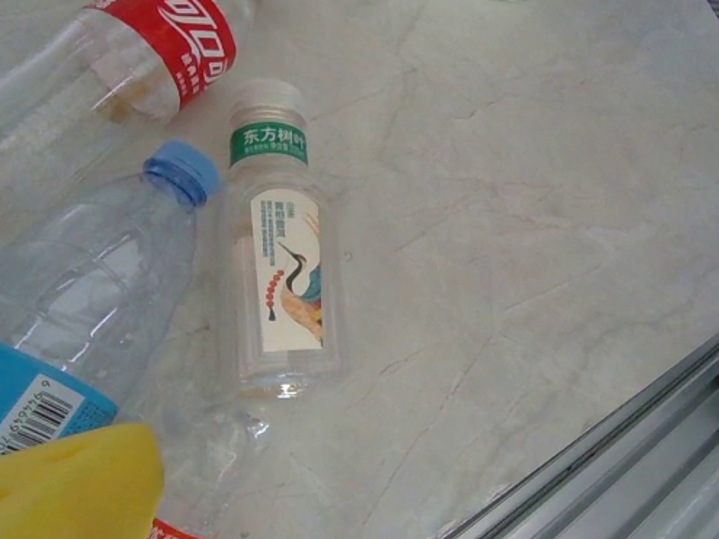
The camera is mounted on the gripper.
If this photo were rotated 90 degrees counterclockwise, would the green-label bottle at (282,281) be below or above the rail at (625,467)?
below
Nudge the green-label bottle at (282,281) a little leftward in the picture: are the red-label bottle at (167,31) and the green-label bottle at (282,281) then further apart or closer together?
closer together
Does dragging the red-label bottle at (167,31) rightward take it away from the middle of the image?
no
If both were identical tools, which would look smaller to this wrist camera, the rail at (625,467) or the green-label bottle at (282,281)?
the rail
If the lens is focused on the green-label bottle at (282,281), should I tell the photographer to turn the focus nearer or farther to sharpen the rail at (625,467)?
farther
